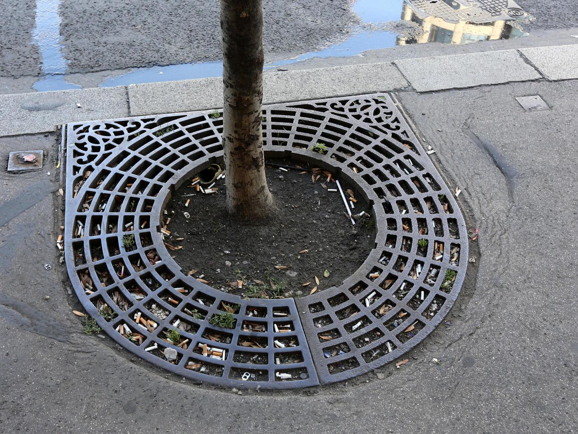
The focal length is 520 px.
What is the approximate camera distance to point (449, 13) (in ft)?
19.1

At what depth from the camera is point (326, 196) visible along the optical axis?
362 centimetres

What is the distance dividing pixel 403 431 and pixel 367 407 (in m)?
0.19

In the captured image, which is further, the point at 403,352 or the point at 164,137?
the point at 164,137

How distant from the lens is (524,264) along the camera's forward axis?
3.19m

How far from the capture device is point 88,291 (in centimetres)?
294

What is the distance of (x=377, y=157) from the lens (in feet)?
12.6

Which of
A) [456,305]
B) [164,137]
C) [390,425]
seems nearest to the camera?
[390,425]

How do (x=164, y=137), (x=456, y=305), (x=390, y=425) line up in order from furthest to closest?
(x=164, y=137) → (x=456, y=305) → (x=390, y=425)

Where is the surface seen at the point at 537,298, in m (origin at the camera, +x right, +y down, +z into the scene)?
(1.43, 0.47, 3.00)

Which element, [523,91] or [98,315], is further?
[523,91]

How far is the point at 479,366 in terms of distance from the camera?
2.67 metres

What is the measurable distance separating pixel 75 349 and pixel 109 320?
22 centimetres

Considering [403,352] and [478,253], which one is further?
[478,253]

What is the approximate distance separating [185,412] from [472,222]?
2138 millimetres

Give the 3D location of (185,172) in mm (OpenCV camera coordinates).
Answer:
(-709, -303, 3602)

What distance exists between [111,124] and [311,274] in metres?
2.02

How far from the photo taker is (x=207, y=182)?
144 inches

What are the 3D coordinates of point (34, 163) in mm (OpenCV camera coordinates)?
(-1792, -375, 3687)

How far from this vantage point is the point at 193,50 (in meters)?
5.11

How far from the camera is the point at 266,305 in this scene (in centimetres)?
289

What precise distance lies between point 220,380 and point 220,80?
2764mm

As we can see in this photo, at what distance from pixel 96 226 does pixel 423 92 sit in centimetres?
289
